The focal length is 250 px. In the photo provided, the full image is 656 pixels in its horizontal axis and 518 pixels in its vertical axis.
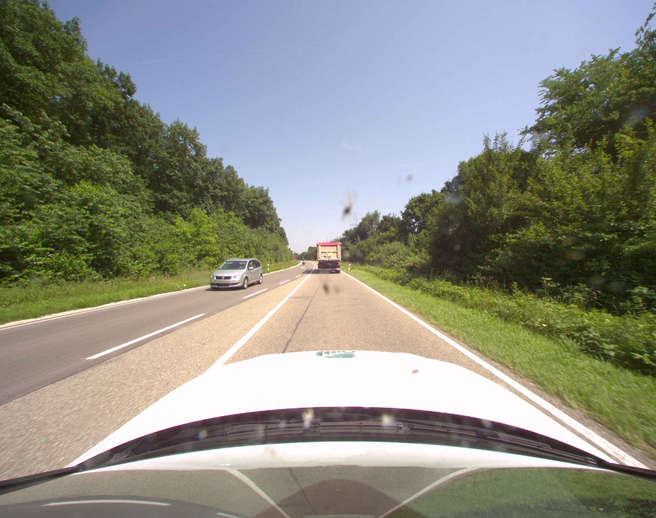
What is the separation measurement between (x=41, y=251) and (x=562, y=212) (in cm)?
2059

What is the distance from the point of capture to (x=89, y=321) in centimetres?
650

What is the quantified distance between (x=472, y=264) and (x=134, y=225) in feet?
64.5

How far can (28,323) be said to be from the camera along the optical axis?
21.5ft

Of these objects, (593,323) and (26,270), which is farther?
(26,270)

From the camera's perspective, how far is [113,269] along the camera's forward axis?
45.0 feet

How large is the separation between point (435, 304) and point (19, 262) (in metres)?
15.7

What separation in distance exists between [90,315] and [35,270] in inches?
234

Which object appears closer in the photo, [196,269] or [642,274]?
[642,274]

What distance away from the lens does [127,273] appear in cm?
1400

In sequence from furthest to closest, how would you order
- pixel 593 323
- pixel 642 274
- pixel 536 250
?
1. pixel 536 250
2. pixel 642 274
3. pixel 593 323

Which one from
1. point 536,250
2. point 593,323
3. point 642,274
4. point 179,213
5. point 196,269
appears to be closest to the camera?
point 593,323

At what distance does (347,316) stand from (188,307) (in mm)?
5500

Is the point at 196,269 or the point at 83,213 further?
the point at 196,269

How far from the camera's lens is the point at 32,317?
6.93m

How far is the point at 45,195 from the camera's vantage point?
13.1m

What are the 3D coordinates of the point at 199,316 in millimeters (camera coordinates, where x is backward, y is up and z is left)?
(-6910, -1630, 3735)

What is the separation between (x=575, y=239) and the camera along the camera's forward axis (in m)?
7.55

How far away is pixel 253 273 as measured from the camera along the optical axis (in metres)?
14.2

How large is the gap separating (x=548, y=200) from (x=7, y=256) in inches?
878

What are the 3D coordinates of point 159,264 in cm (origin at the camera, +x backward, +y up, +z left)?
(-1729, -50, 1217)

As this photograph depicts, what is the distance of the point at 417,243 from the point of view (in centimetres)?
2754

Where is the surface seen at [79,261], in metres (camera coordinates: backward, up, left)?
(-11.73, -0.19, 12.10)
